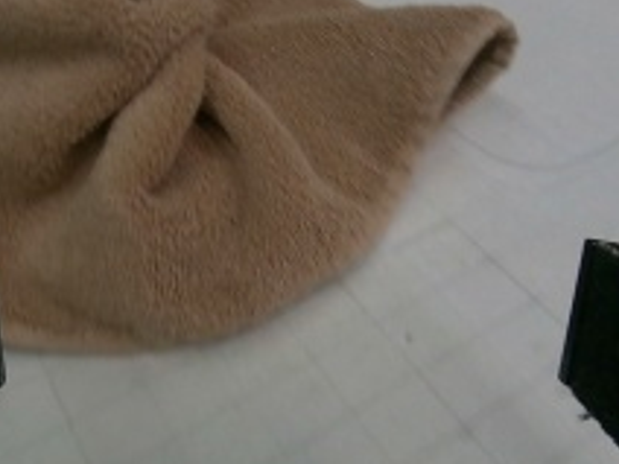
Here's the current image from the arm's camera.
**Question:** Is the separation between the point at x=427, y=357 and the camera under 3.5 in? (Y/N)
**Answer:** N

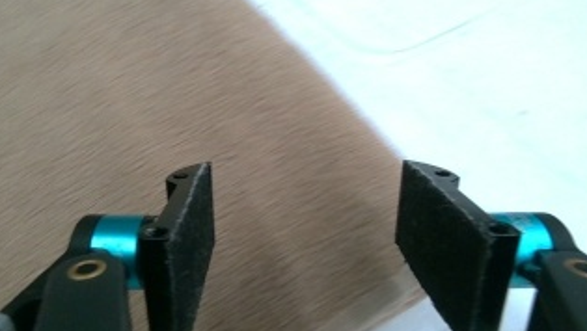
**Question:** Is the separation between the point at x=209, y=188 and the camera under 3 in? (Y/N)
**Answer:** N

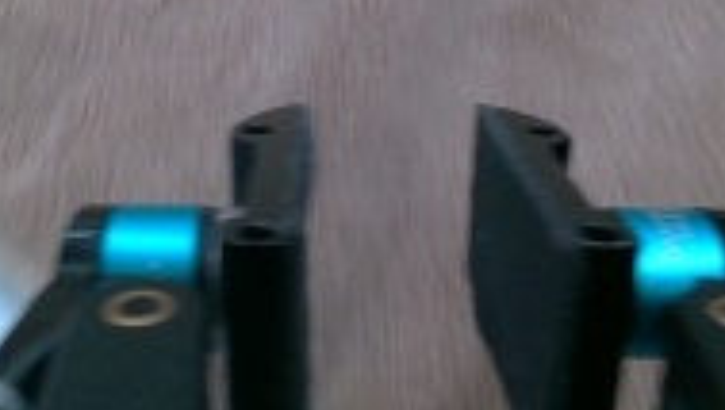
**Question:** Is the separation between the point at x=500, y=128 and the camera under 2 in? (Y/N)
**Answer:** N

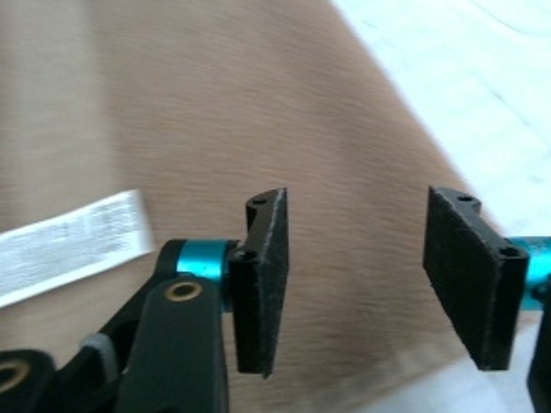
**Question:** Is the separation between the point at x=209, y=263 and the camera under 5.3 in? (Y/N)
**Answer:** Y

